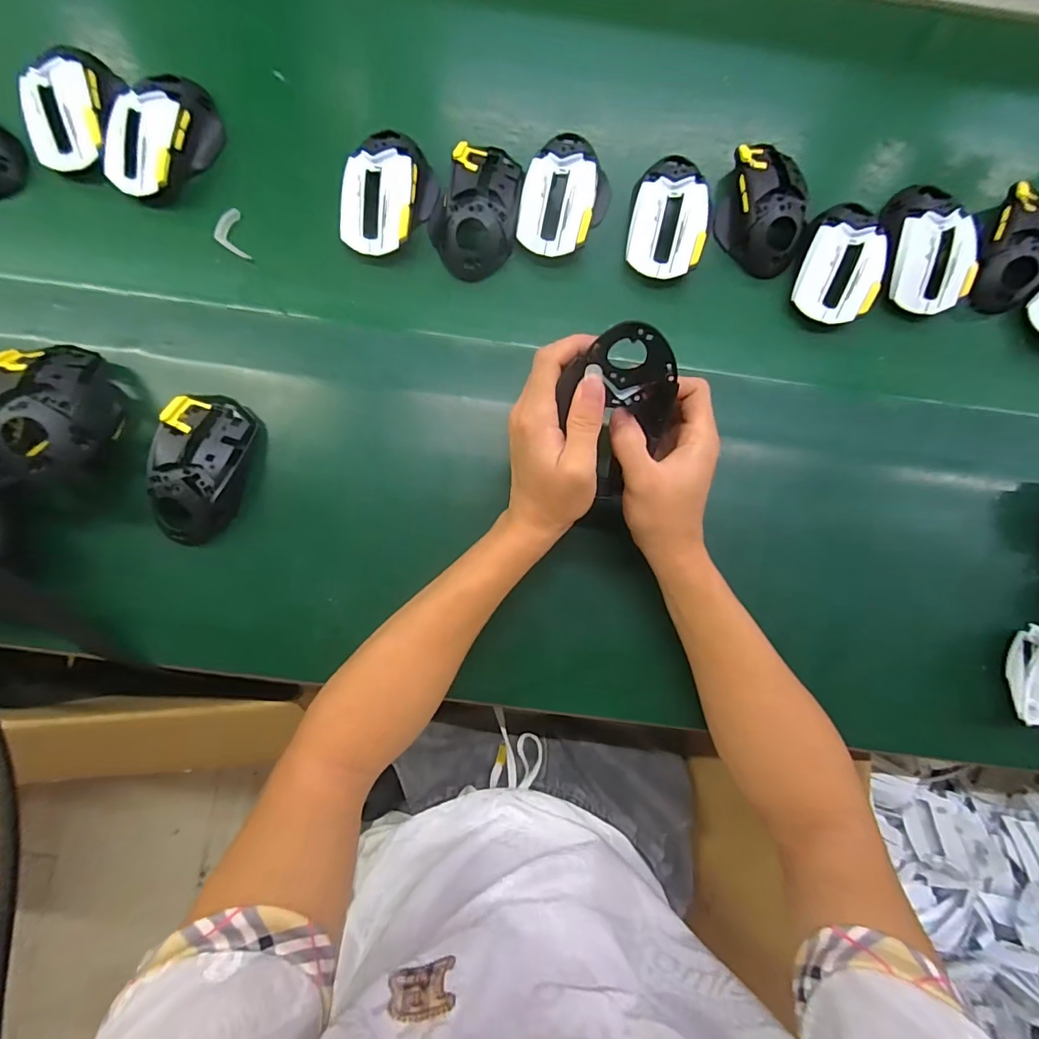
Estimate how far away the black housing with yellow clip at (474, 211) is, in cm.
42.0
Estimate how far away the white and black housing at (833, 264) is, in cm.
42.5
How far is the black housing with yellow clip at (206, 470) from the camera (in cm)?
39.0
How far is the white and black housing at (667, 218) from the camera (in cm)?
42.6
